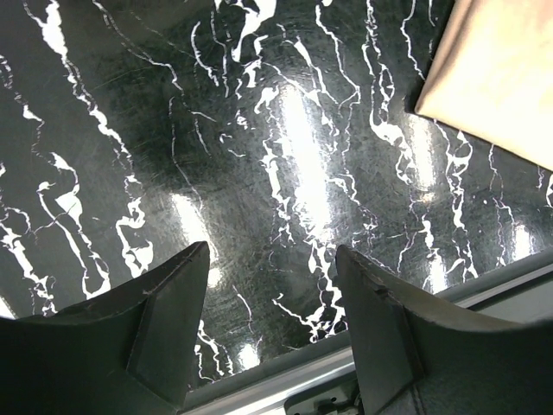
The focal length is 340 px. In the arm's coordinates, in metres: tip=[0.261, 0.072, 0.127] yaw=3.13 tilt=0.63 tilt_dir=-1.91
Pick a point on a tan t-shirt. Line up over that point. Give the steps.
Tan t-shirt: at (488, 86)
Going straight down, the gripper lands at: (240, 194)
Gap right in the picture ≈ 0.193 m
Gap up in the picture ≈ 0.083 m
Picture right, in the arm's axes = (cos(yaw), sin(yaw)) = (cos(3.13), sin(3.13)) = (-1.000, 0.012)
Picture up, in the arm's axes = (-sin(yaw), cos(yaw)) = (-0.012, -1.000)
Move = gap right × picture right + gap up × picture up = 0.193 × (-1.000, 0.012) + 0.083 × (-0.012, -1.000) = (-0.194, -0.081) m
Goal = tip + move = (0.261, 0.072) + (-0.194, -0.081) = (0.067, -0.009) m
Distance to move = √((-0.194)² + (-0.081)²) = 0.210 m
Already lined up (within 0.02 m)? 0.210 ≥ 0.02, so no
